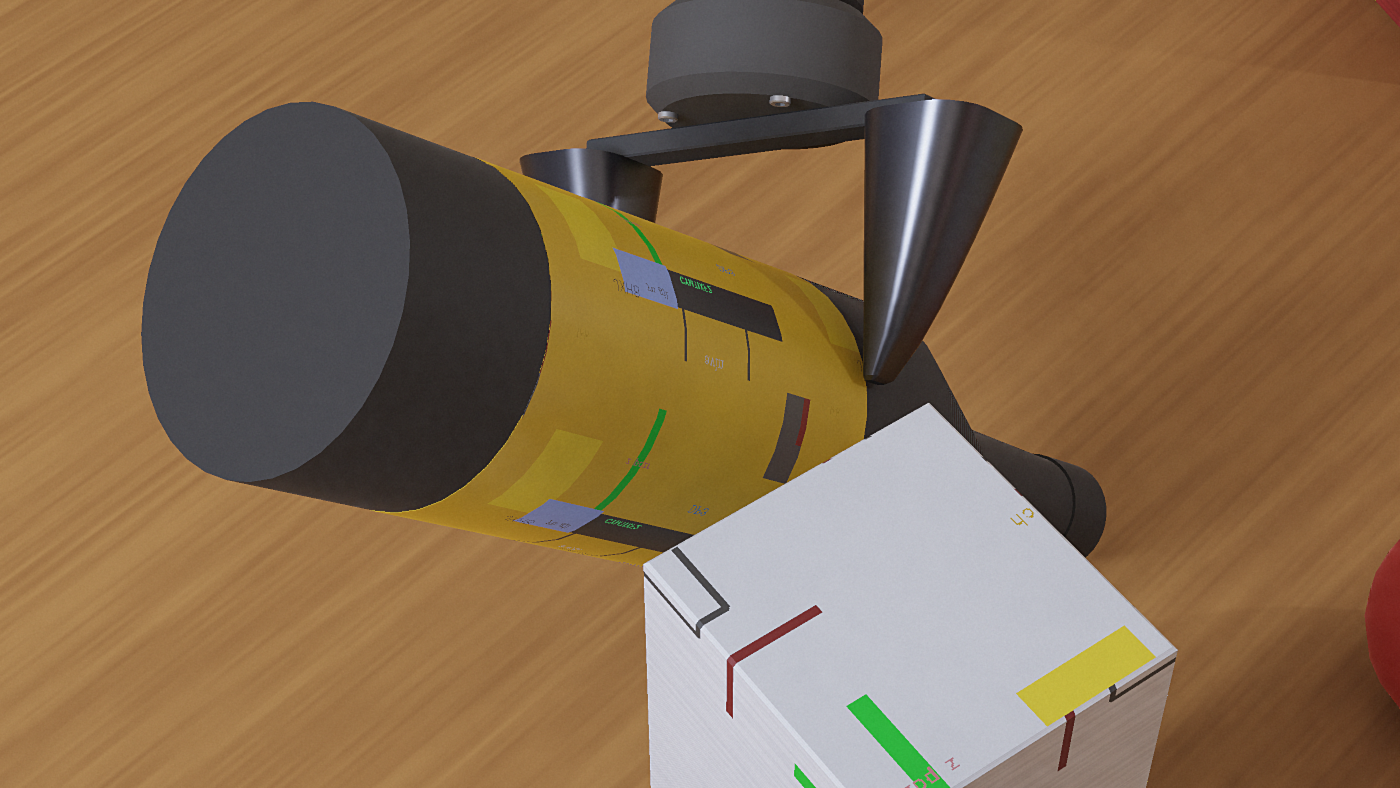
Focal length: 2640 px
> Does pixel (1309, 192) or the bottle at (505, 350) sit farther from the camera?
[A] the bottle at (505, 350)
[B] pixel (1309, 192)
B
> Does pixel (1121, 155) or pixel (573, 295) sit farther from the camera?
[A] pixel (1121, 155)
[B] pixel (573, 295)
A
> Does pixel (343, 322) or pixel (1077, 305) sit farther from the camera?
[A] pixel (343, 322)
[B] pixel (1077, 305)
B
